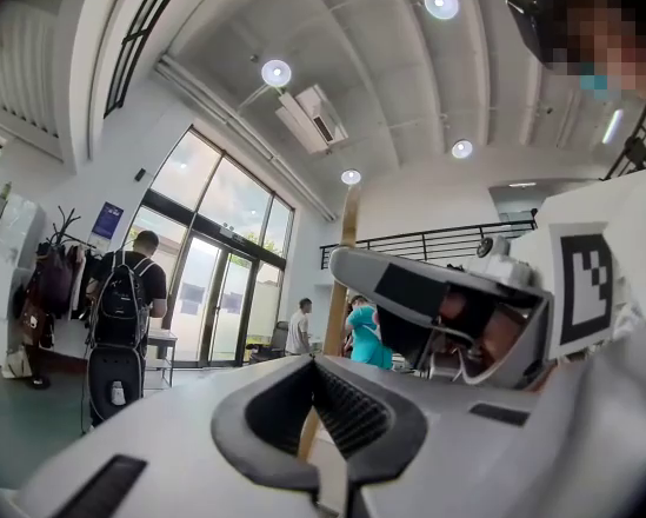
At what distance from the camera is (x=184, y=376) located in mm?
2053

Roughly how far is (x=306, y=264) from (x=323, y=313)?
1.775m

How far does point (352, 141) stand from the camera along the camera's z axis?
474.3 centimetres

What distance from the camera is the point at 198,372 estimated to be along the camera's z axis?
235.8 centimetres

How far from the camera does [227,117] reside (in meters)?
2.866

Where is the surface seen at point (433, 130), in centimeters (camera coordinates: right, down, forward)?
(318.4, -369.1, 409.9)

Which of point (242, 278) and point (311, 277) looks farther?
point (311, 277)

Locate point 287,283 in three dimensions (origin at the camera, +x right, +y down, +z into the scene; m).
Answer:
(-0.931, 0.637, 4.611)

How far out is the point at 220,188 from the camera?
11.167 feet

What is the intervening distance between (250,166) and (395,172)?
15.037 ft

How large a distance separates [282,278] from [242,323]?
1.667m

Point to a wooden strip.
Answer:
(308, 432)

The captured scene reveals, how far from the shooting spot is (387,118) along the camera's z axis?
4042 mm

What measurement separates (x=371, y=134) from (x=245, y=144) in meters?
3.382

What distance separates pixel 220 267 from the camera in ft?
10.640

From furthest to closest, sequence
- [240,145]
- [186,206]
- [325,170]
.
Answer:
[325,170], [240,145], [186,206]

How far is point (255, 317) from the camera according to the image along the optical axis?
12.551 ft

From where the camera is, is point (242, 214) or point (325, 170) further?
point (325, 170)
